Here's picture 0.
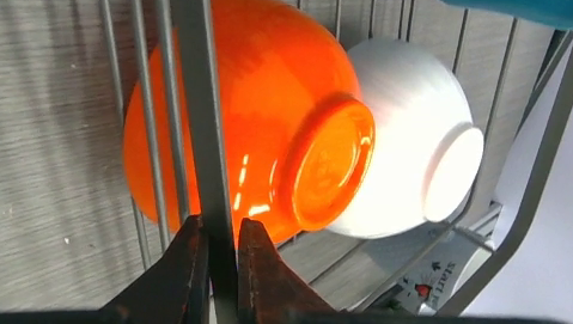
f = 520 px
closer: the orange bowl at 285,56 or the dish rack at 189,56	the dish rack
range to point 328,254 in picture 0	41.7 cm
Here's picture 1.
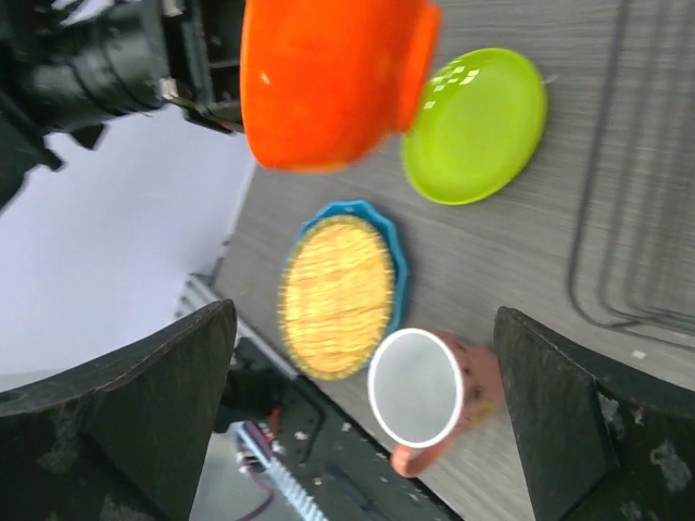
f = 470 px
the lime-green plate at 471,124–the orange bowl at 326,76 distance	31.8 cm
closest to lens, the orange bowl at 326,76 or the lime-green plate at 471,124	the orange bowl
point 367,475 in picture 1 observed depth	47.2 cm
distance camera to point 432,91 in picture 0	26.2 cm
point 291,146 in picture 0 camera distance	18.1 cm
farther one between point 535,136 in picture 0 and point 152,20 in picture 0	point 535,136 in picture 0
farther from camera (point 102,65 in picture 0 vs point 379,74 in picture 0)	point 379,74 in picture 0
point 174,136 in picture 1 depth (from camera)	72.4 cm
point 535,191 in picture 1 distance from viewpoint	39.3 cm
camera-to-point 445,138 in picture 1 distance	46.7 cm
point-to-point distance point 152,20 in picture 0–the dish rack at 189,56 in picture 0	11.8 cm
